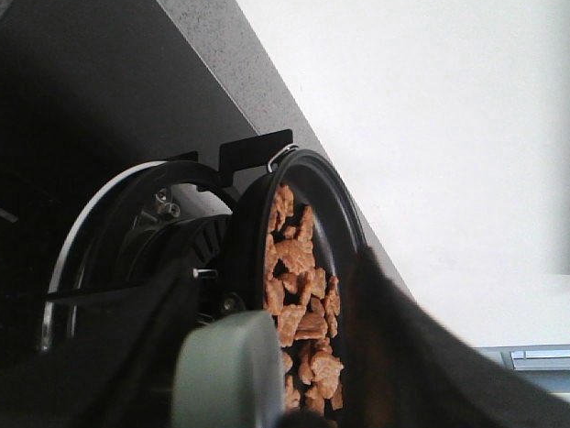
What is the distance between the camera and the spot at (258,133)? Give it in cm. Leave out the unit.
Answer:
37.8
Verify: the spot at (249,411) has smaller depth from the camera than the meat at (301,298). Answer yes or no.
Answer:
yes
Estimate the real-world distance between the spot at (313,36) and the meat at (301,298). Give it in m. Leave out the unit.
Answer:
0.258
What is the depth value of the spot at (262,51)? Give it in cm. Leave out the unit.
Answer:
40.7
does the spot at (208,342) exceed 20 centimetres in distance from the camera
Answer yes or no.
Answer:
no
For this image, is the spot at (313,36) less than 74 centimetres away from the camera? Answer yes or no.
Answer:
yes
